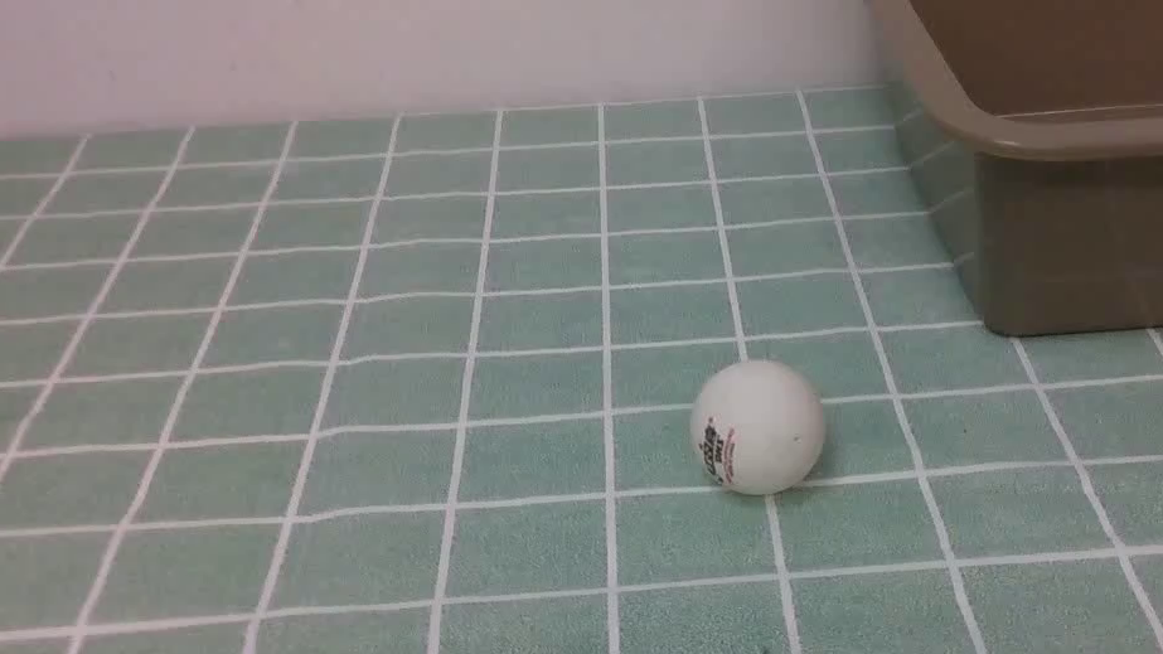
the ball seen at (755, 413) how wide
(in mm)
Around 38 mm.
